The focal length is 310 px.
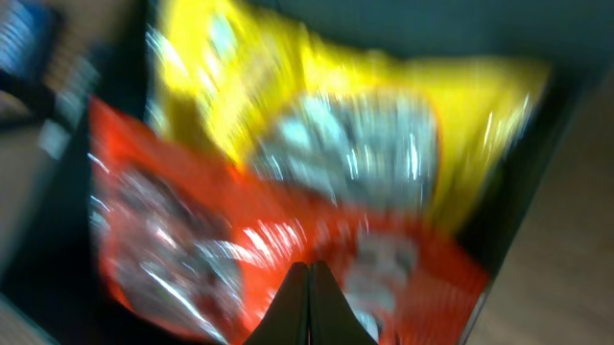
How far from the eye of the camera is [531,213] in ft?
0.539

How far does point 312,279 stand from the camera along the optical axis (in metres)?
0.079

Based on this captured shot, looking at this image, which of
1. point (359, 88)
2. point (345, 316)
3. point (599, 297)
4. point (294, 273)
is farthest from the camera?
point (599, 297)

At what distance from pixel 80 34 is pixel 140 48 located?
0.517ft

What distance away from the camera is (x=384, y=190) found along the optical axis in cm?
12.6

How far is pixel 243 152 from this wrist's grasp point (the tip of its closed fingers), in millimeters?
76

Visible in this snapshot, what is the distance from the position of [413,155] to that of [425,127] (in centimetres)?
1.1

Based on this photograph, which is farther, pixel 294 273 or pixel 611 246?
pixel 611 246

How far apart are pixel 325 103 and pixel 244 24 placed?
54 mm

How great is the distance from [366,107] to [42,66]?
0.296 meters

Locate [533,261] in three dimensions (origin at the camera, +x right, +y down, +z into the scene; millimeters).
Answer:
(120, 47, 161)

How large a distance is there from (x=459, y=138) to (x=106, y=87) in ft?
0.571

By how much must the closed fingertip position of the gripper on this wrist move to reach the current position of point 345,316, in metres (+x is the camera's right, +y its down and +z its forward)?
(0.008, -0.006, -0.034)

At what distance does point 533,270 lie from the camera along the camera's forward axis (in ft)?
0.527

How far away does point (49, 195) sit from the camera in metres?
0.163

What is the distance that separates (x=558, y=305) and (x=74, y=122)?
0.867 ft

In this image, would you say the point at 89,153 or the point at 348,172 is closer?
the point at 348,172

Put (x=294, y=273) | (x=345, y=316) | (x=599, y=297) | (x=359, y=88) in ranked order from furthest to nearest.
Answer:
(x=599, y=297)
(x=359, y=88)
(x=294, y=273)
(x=345, y=316)

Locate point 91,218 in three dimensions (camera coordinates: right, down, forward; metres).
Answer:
(-0.128, 0.029, 0.186)

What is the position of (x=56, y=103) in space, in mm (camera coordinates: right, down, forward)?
(-125, -34, 156)

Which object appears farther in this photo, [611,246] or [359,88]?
[611,246]

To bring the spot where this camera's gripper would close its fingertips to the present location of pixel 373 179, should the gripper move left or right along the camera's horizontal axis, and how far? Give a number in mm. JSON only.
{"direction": "right", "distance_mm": 29}

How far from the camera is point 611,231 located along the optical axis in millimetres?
154

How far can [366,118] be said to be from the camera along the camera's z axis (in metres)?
0.130

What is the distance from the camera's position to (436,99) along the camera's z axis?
4.62 inches

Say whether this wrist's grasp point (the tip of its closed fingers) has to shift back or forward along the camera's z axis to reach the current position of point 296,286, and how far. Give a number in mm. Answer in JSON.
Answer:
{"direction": "back", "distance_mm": 20}

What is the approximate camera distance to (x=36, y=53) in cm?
26.2
